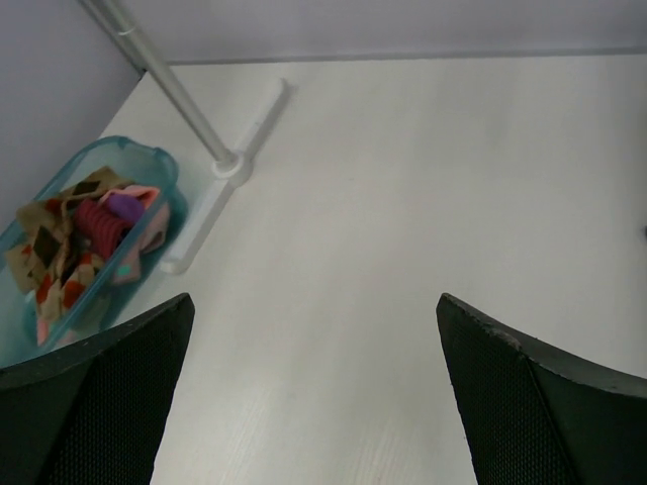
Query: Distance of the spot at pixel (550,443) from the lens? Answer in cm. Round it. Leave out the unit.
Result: 8
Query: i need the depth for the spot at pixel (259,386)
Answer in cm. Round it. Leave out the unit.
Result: 44
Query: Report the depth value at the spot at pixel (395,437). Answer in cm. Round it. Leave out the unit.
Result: 38
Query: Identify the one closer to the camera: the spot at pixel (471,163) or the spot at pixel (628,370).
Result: spot at pixel (628,370)
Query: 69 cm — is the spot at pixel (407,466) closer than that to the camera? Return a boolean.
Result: True
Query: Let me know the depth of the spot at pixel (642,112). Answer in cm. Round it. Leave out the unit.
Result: 46
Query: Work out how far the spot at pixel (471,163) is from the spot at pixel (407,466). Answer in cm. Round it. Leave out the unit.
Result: 36
